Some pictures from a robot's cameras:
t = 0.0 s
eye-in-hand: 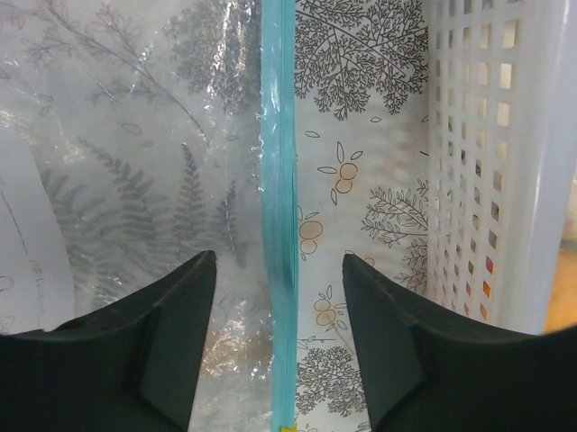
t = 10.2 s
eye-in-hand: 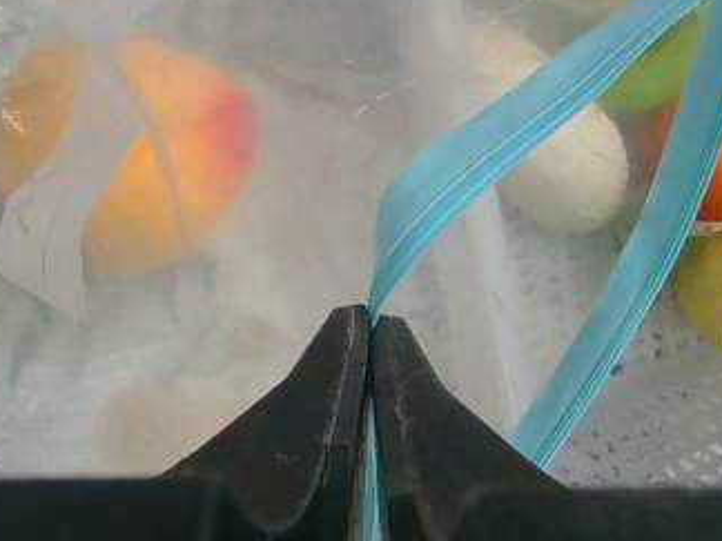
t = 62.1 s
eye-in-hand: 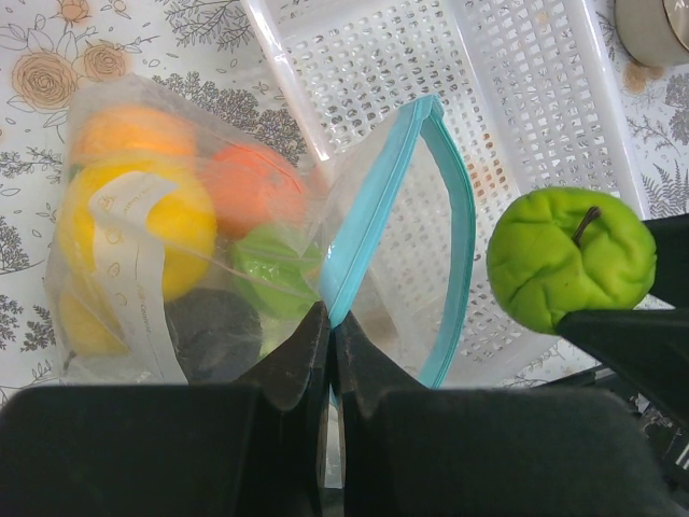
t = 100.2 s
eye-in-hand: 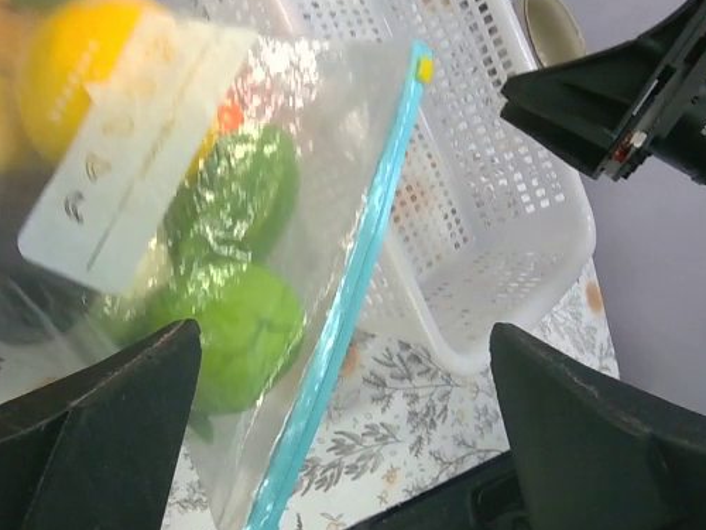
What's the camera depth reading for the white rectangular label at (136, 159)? 0.194m
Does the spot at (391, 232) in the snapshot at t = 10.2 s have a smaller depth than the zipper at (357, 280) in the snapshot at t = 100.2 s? yes
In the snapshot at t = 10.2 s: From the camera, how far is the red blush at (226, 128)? 0.321m
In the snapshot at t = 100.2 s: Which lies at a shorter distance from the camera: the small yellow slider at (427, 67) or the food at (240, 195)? the food
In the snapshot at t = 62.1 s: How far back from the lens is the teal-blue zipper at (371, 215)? 0.131m
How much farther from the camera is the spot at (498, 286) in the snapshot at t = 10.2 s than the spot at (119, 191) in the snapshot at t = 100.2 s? 0.114m
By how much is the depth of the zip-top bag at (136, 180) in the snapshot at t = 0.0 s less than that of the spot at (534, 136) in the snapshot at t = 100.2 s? 0.233m
